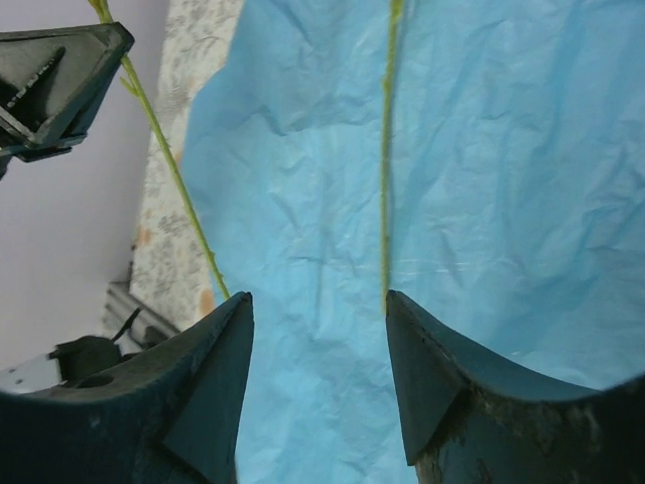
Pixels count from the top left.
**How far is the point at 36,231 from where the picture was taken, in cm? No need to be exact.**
It's about 73 centimetres away.

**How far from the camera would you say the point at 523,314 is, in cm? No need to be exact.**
Looks like 26 centimetres.

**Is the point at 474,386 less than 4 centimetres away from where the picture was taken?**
no

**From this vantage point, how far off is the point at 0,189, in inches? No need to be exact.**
It's about 27 inches away.

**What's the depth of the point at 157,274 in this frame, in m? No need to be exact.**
That's 0.67 metres.

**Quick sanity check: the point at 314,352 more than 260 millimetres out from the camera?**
yes

